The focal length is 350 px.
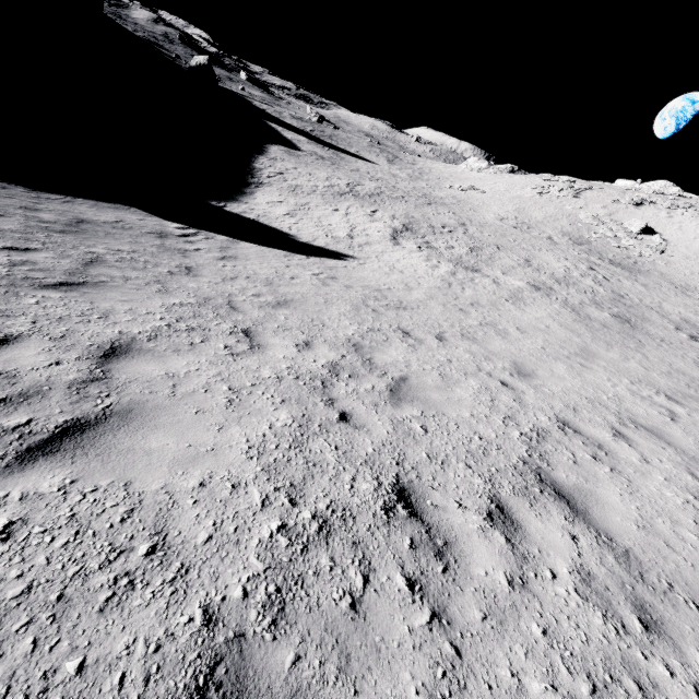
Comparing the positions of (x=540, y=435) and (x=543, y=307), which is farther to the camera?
(x=543, y=307)

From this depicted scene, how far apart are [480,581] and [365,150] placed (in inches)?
2811

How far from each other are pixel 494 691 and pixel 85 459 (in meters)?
3.32

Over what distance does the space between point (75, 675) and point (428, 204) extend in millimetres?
37057

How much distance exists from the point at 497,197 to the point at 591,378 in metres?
46.4

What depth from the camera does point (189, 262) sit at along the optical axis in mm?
9922

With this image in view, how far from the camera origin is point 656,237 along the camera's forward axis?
3616 centimetres

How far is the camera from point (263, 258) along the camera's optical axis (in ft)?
42.4

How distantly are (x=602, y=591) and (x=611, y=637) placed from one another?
0.44 m

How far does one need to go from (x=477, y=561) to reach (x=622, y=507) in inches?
101

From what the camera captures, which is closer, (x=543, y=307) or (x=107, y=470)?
(x=107, y=470)

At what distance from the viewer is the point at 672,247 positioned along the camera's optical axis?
1385 inches

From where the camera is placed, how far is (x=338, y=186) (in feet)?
105

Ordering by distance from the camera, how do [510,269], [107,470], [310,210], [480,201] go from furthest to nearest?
[480,201], [310,210], [510,269], [107,470]

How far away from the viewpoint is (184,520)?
2574mm

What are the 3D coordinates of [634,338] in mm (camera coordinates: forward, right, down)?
(13312, 10837, -437)

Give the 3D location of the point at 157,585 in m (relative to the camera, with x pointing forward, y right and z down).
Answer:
(2.13, -1.17, 1.44)

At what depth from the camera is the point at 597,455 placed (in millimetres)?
5328

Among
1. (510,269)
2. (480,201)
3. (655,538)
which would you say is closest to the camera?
(655,538)

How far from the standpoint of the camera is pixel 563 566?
3.25 m

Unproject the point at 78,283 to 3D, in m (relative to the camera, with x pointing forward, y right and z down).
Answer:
(6.19, -4.80, -1.17)

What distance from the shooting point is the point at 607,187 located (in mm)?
51250

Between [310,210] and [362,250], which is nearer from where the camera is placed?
[362,250]
